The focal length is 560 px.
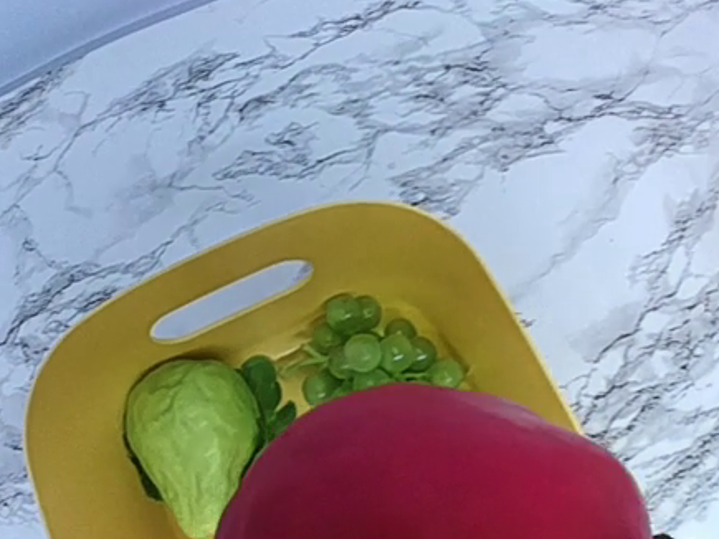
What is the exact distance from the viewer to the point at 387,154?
1.166 ft

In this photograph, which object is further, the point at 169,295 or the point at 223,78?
the point at 223,78

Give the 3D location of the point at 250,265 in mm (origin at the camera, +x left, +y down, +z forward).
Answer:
(47, -2, 235)

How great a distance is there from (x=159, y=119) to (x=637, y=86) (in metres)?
0.349

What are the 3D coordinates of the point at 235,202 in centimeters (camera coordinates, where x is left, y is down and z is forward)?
(8.0, -4.3, 35.2)

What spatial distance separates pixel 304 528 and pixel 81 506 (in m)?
0.195

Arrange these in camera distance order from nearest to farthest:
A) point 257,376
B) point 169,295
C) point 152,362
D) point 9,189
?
point 169,295 < point 152,362 < point 257,376 < point 9,189

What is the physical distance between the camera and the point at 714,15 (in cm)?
38.5

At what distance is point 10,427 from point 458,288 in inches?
12.03

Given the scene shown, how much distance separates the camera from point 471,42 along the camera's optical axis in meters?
0.380

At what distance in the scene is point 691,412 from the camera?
0.295 metres

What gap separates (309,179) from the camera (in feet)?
1.159

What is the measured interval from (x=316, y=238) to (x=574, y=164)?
0.668 feet

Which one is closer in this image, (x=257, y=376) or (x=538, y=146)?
(x=257, y=376)

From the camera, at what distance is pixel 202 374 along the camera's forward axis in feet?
0.849

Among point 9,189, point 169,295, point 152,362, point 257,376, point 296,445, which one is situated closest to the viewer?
point 296,445

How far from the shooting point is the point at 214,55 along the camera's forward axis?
0.388 metres

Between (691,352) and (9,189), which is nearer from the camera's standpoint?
(691,352)

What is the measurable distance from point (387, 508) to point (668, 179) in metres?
0.353

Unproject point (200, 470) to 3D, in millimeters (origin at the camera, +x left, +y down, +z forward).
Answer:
(76, 92, 243)

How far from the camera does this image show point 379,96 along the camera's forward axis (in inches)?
14.51

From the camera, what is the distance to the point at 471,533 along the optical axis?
2.74 inches

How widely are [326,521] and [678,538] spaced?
308 millimetres
